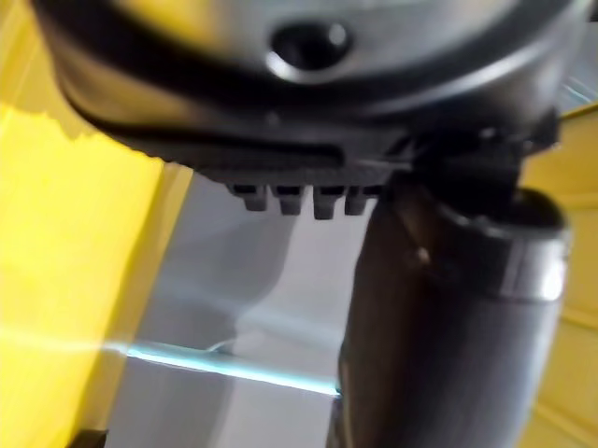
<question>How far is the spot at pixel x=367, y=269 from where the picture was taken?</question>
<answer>I'd say 6.6 cm.</answer>
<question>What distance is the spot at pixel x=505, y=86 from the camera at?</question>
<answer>It's 4.5 cm away.</answer>
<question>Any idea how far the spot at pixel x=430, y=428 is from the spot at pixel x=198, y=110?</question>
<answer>About 7.3 cm, straight-line.</answer>
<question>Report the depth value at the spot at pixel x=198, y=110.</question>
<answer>4.8 cm, roughly.</answer>
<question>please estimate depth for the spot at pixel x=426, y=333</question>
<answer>I'd estimate 5.2 cm.</answer>
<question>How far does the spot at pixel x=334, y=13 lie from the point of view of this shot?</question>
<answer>4.1 cm from the camera.</answer>
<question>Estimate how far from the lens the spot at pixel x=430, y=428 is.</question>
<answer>5.4 cm.</answer>
